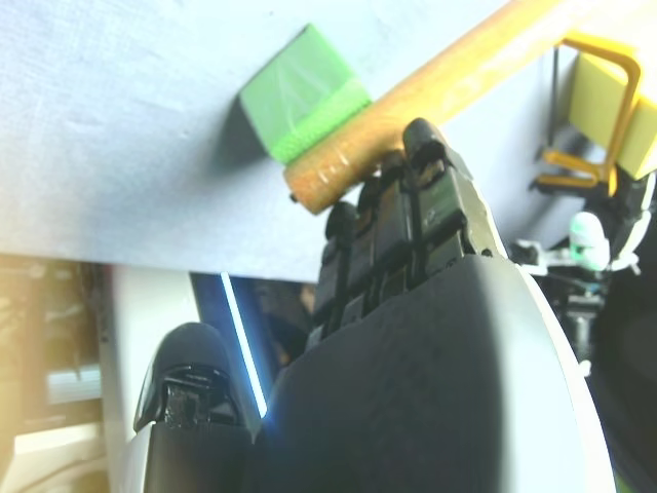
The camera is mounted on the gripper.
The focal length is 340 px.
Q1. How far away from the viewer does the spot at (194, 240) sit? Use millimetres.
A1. 296

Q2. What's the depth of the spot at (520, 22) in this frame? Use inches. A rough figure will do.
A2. 6

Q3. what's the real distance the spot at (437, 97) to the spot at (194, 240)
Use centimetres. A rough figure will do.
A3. 23

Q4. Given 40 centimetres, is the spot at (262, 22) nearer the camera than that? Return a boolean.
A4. True

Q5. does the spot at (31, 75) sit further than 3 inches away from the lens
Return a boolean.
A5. True

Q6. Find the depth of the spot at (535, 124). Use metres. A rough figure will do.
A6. 0.37

